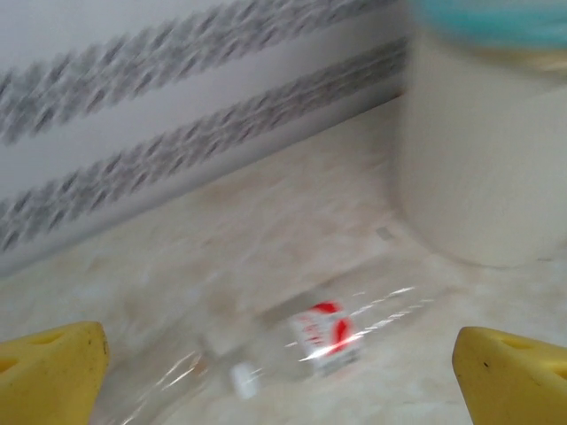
am i right that the spot at pixel 292,104 is further from camera than the spot at pixel 112,388
[A] No
[B] Yes
-> [B] Yes
Tell me the distance between the spot at pixel 209,122 and the spot at pixel 112,388.
[A] 36.1cm
[B] 52.3cm
-> [A] 36.1cm
Which of the spot at pixel 277,102 and the spot at pixel 444,66 is at the greater distance from the camera?
[A] the spot at pixel 277,102
[B] the spot at pixel 444,66
-> [A] the spot at pixel 277,102
